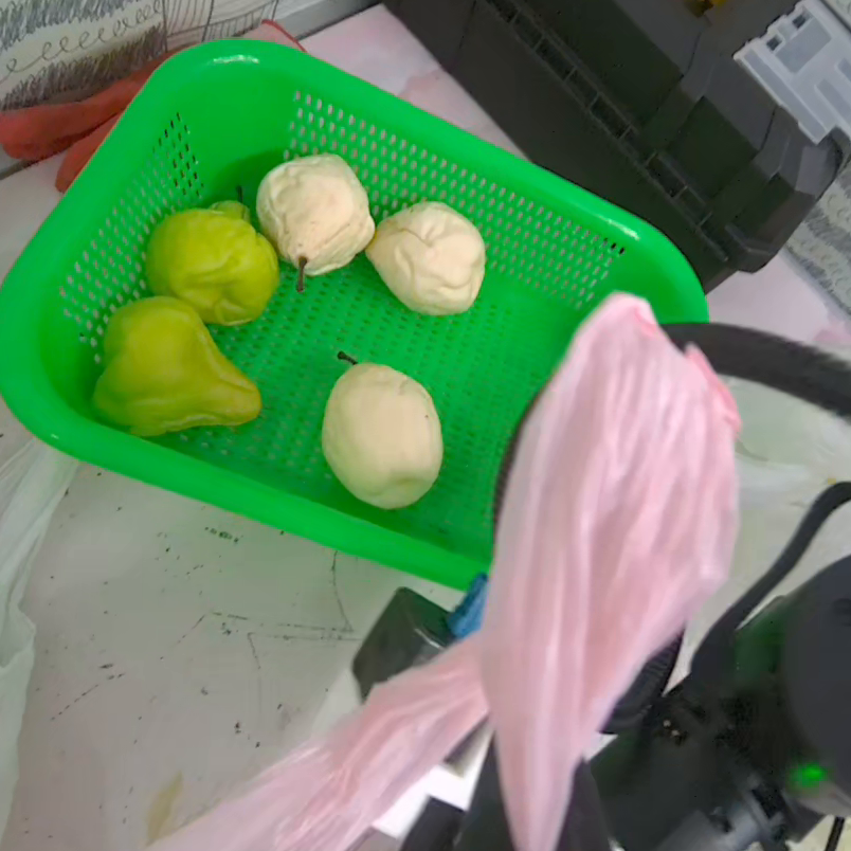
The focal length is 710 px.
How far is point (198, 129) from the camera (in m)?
0.44
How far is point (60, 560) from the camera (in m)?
0.38
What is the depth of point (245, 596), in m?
0.41
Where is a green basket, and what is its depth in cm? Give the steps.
Position in the image: (241, 108)
Opposite edges: (249, 515), (443, 122)
Span in the image = sqrt((443 - 249)**2 + (515 - 122)**2) = 438 px
True span ~ 26.1 cm
Distance from the camera = focal length * true span / span in the image = 710 * 26.1 / 438 = 42.3 cm
